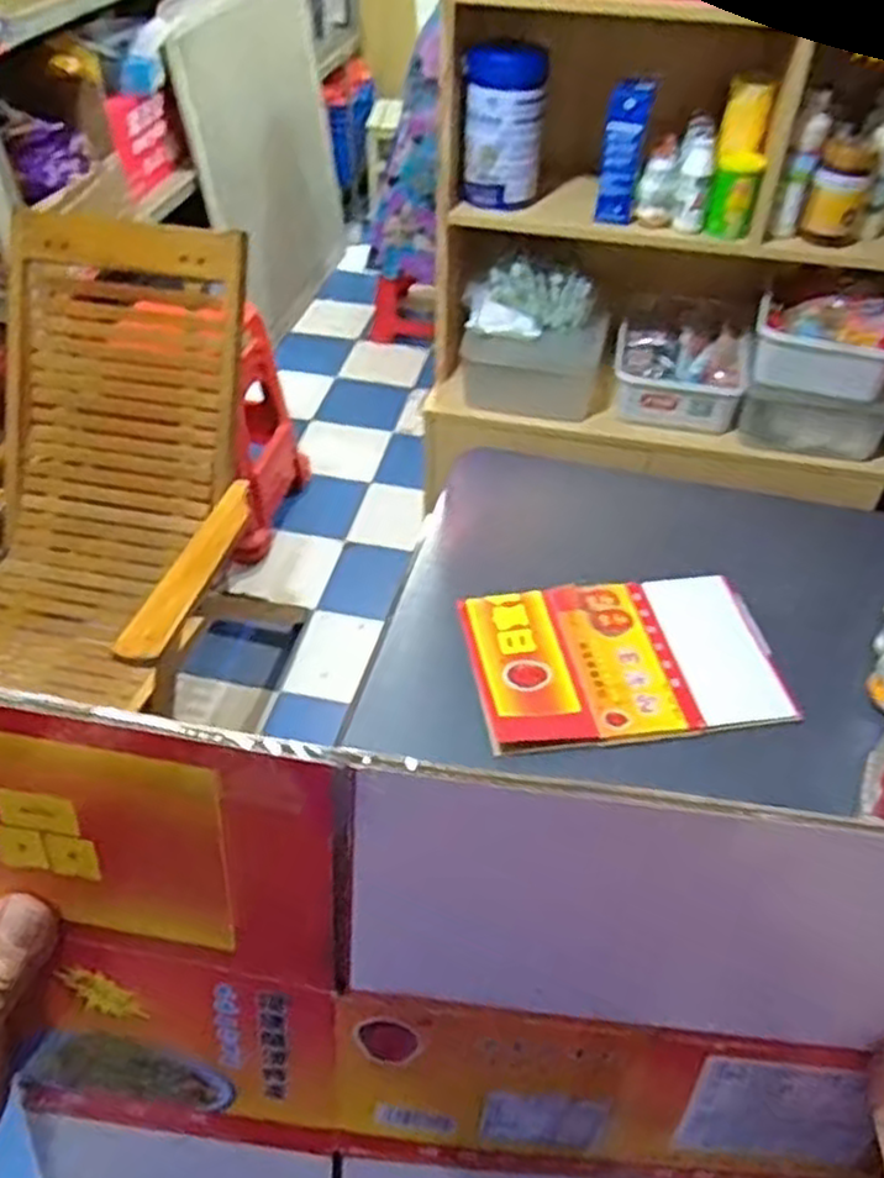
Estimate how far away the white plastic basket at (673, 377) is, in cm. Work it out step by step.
Endpoints: (614, 377), (748, 377)
Physical span ~ 25.2 cm
Span in pixels = 748 - 614 = 134 px
Focal length ~ 880 px
Depth = focal length * physical span / span in pixels = 880 * 25.2 / 134 = 165.5 cm
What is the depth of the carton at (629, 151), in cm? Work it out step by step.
Endpoints: (636, 78), (607, 224)
Physical span ~ 24.2 cm
Span in pixels = sqrt((636 - 607)**2 + (224 - 78)**2) = 149 px
Depth = focal length * physical span / span in pixels = 880 * 24.2 / 149 = 142.9 cm
